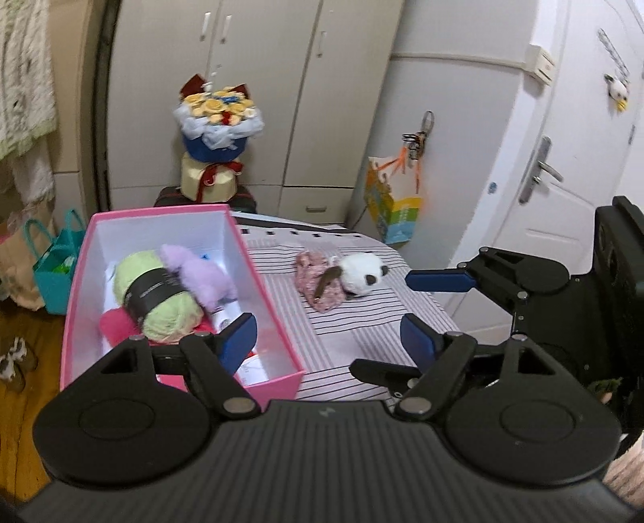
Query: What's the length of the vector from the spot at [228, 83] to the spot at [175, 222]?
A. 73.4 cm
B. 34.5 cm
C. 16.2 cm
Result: A.
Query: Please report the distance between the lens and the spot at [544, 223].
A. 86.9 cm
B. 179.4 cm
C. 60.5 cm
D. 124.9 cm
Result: A.
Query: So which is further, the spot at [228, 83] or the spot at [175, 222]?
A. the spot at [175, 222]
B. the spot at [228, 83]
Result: B.
